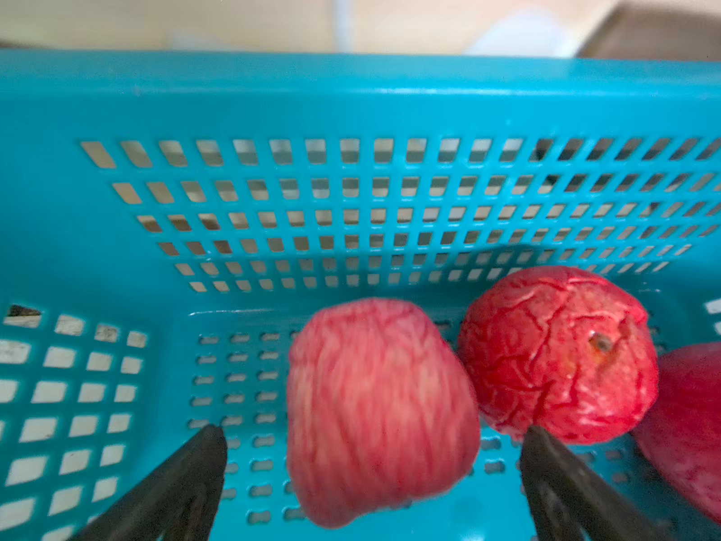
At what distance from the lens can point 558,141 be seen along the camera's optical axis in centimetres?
9.5

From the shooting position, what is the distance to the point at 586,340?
0.098 metres

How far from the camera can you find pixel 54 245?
0.102 metres

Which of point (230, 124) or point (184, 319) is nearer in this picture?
point (230, 124)

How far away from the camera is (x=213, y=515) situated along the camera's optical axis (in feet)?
0.296

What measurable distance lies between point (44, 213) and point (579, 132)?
0.544 feet

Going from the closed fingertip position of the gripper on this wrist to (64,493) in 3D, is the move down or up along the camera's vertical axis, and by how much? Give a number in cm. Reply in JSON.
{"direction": "down", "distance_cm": 1.9}

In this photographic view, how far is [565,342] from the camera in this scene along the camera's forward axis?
0.324ft

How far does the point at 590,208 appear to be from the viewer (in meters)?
0.121

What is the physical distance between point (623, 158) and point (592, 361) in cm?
6.8

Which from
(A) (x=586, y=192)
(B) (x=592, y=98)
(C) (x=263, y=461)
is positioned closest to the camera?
(B) (x=592, y=98)

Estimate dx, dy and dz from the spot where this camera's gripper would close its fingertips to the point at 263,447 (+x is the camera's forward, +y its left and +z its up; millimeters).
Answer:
(42, 47, -24)

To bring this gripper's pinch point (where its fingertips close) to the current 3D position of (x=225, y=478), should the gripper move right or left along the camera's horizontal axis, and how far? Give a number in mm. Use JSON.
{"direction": "left", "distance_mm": 62}

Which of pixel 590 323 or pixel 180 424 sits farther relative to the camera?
pixel 180 424

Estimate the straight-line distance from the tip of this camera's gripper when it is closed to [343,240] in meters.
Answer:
0.070

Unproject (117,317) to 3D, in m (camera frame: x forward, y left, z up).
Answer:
(0.127, 0.098, -0.018)

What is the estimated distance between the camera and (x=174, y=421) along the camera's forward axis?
0.458 feet

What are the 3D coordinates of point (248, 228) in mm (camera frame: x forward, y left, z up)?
(118, 43, 15)

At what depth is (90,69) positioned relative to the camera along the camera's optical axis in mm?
75

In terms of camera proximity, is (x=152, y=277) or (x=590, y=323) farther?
(x=152, y=277)

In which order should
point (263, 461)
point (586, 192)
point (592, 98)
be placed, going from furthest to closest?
point (263, 461) > point (586, 192) > point (592, 98)

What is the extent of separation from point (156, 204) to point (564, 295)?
5.71 inches

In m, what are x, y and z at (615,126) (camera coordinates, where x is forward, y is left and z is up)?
(0.091, -0.080, 0.042)

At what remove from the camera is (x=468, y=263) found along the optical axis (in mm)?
145

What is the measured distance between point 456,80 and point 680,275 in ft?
0.577

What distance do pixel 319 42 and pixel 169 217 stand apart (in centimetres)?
7.5
